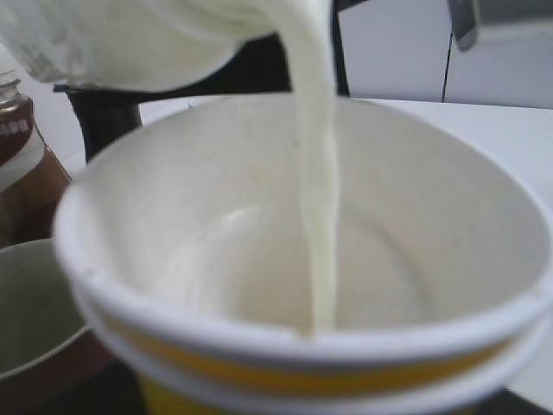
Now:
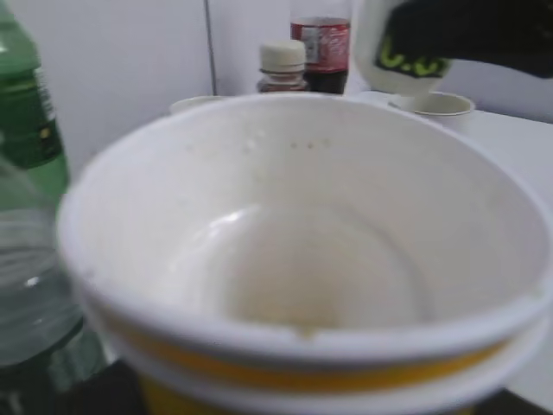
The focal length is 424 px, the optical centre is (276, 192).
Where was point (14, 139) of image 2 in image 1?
out of view
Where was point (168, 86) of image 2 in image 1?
out of view
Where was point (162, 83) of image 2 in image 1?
out of view
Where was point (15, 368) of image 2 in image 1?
out of view
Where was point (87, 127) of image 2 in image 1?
out of view
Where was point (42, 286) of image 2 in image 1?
out of view
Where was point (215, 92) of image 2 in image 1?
out of view
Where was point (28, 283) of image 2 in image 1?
out of view
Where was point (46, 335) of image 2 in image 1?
out of view
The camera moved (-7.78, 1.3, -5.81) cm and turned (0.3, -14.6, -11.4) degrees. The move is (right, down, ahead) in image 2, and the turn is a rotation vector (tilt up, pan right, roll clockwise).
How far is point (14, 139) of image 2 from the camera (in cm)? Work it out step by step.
Same point in image 1: out of view, so can't triangulate
Depth ≈ 25.1 cm
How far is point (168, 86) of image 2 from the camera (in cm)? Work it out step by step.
Same point in image 1: out of view, so can't triangulate
Depth ≈ 44.7 cm
